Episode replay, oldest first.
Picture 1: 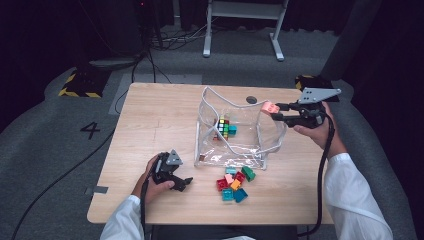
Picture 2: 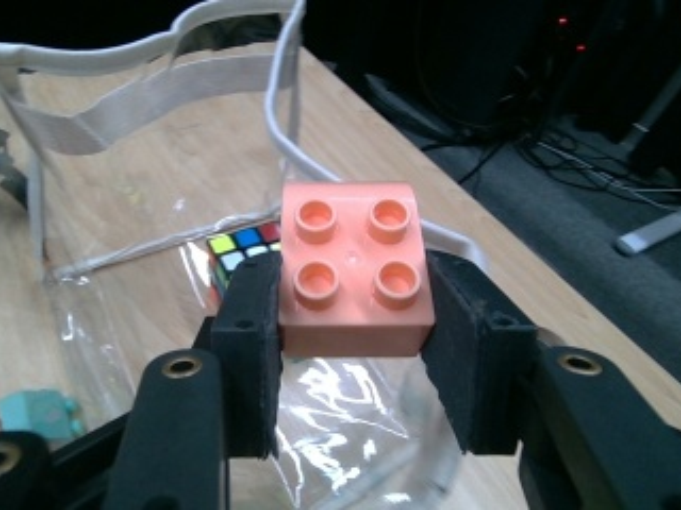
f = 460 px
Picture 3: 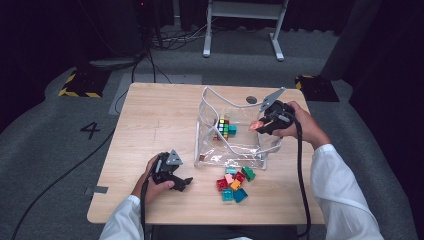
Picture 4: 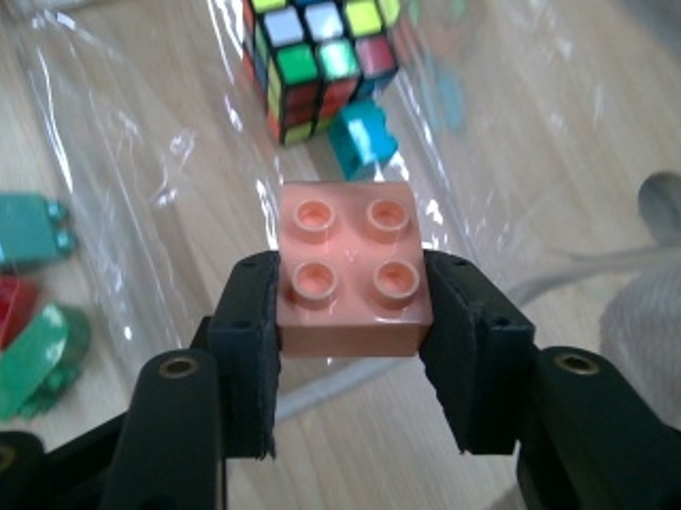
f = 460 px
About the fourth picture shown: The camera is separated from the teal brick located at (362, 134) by 229 millimetres.
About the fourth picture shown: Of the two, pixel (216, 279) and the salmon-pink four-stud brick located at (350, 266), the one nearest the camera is the salmon-pink four-stud brick located at (350, 266).
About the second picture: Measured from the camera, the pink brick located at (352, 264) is 100 millimetres away.
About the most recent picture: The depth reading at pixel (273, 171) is 248 millimetres.
